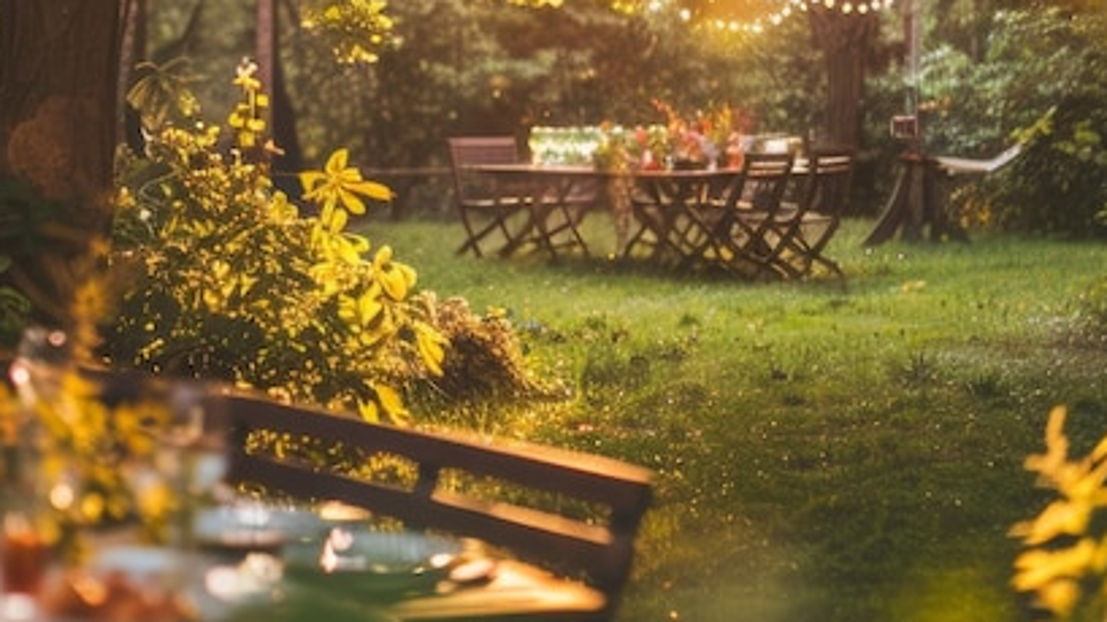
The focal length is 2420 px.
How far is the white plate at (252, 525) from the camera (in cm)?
417.6
